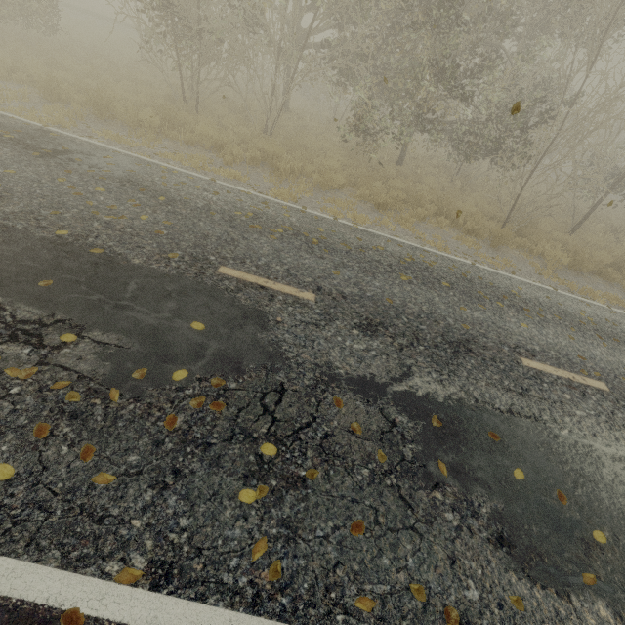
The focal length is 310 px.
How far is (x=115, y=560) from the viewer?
2135mm

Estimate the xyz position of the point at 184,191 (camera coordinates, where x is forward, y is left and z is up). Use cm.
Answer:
(648, 266, 250)

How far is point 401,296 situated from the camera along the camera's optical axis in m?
5.54

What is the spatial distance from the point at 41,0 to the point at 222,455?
19.0 m

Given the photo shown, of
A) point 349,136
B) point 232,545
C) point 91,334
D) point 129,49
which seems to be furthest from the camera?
point 129,49

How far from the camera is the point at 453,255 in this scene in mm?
8328

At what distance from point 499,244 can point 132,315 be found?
10202 millimetres

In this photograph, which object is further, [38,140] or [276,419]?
[38,140]

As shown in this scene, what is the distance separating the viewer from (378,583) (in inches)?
95.0

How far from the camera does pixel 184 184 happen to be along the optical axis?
22.2 feet

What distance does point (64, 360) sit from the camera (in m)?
3.03

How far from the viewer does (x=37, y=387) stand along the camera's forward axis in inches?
110

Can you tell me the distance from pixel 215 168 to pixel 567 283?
1024 cm

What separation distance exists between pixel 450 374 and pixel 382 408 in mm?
1348

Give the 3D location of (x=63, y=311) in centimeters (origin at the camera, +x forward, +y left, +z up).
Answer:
(344, 273, 2)

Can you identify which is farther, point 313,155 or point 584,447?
point 313,155

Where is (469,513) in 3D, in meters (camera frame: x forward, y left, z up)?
(2.98, -1.49, -1.91)

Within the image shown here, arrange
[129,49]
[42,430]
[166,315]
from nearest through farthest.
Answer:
1. [42,430]
2. [166,315]
3. [129,49]

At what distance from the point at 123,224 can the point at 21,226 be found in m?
1.21

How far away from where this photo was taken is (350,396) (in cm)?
359

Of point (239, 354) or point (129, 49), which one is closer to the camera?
point (239, 354)

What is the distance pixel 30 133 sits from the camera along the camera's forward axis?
22.0ft
